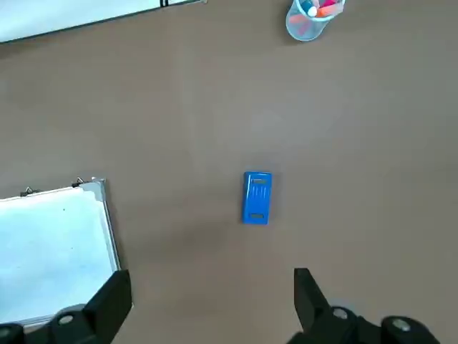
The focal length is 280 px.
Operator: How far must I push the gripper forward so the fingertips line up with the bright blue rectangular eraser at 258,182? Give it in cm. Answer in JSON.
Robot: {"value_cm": 40.9}
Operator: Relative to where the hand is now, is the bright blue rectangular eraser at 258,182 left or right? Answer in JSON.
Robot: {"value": "right"}
